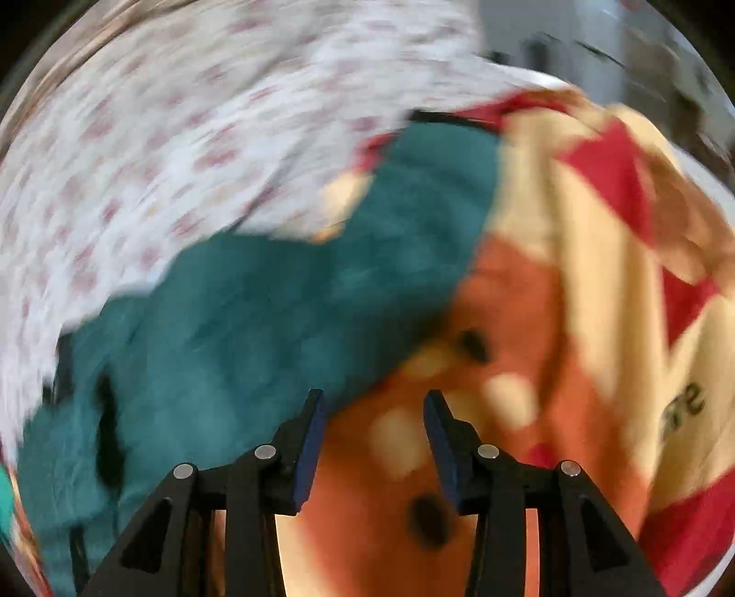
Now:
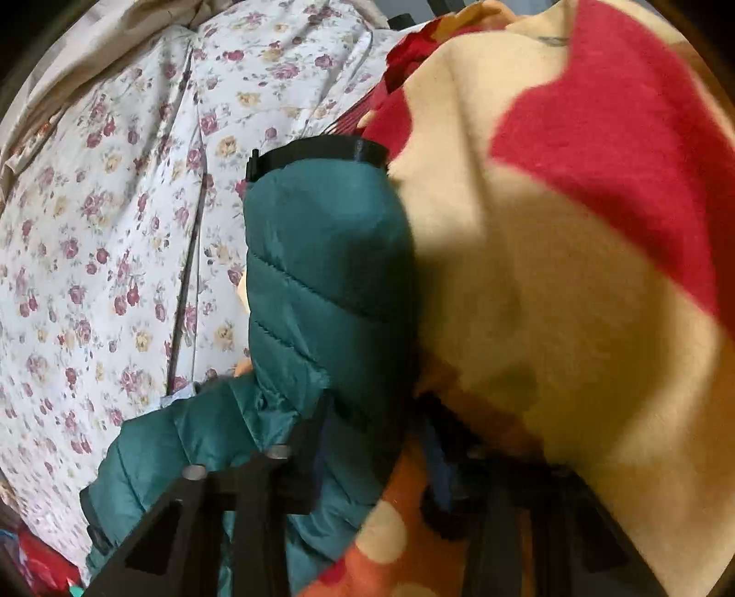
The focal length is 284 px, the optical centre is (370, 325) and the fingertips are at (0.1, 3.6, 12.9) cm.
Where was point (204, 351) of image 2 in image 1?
[272, 224]
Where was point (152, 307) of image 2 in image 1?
[244, 173]
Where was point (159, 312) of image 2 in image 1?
[250, 179]
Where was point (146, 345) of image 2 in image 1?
[221, 200]
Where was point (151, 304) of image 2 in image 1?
[244, 170]
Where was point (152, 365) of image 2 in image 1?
[216, 217]
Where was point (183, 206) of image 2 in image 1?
[304, 112]
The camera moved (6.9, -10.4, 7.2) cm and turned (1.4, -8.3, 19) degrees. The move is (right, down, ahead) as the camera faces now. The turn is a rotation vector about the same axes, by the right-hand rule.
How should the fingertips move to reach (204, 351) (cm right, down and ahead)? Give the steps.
In image 1: (272, 224)
Lens distortion: too large to triangulate
Depth by eye ≈ 25.7 cm
Right of the camera ≈ -17.2 cm
Down from the camera ≈ 2.7 cm
From the fingertips = (right, down, depth) − fingertips = (-17.2, 2.7, 25.7) − (0.1, 3.6, 12.9) = (-17.3, -0.9, 12.8) cm
Would closing now pinch that exact spot? no
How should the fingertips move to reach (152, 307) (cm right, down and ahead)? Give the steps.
In image 1: (244, 173)
Lens distortion: too large to triangulate
Depth by eye ≈ 23.5 cm
Right of the camera ≈ -23.0 cm
Down from the camera ≈ -1.9 cm
From the fingertips = (right, down, depth) − fingertips = (-23.0, -1.9, 23.5) − (0.1, 3.6, 12.9) = (-23.1, -5.5, 10.6) cm
Would closing now pinch that exact spot? no
